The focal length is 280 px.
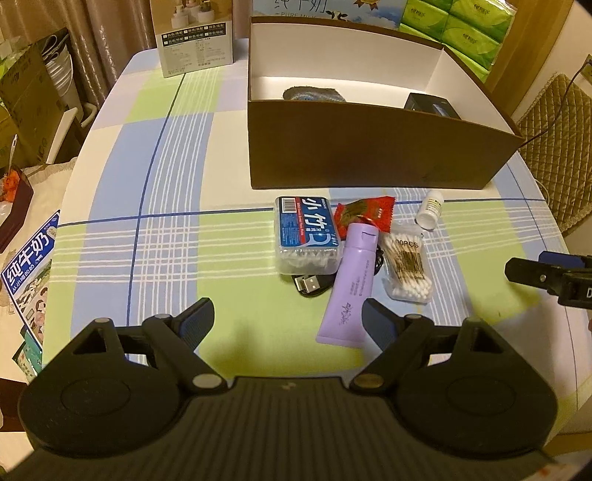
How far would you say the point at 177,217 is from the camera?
0.286m

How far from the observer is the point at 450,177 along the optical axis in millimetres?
312

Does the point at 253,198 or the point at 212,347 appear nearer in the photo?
the point at 212,347

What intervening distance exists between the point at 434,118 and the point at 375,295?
0.186 m

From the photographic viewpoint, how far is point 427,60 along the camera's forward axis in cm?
38.0

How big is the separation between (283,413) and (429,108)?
434 mm

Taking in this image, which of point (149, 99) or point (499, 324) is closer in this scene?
point (499, 324)

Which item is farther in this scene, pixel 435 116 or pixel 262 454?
pixel 435 116

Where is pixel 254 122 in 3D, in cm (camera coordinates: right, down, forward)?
(-2.9, -9.6, 22.1)

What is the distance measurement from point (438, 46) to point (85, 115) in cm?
164.5

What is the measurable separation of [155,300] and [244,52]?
0.487 meters

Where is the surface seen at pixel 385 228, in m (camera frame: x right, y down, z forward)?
(0.093, -0.006, 0.253)

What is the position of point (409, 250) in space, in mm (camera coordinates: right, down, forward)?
(127, 16, 269)

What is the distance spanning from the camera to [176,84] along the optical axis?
0.400 metres

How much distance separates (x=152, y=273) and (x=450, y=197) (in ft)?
1.255

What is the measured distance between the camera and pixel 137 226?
0.276m

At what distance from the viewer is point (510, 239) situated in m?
0.309

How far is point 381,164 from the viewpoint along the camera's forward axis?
0.935 feet

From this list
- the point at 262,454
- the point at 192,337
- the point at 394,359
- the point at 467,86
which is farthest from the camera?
the point at 467,86

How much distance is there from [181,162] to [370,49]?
0.353 meters

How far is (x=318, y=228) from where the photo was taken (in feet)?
0.796

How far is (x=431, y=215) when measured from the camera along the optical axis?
0.939ft

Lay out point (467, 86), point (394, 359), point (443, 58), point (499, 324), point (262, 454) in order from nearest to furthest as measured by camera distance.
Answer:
point (262, 454) < point (394, 359) < point (499, 324) < point (467, 86) < point (443, 58)
